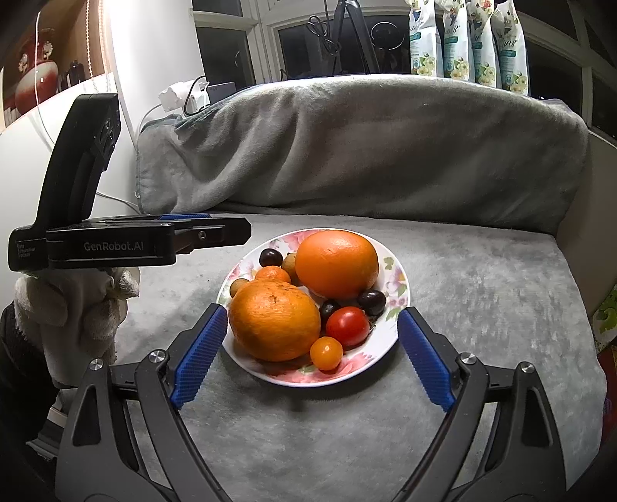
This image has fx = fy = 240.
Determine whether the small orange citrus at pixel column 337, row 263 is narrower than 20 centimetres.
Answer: Yes.
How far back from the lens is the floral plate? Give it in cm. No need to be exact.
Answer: 16 centimetres.
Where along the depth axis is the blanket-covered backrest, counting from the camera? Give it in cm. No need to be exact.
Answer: 26 centimetres.
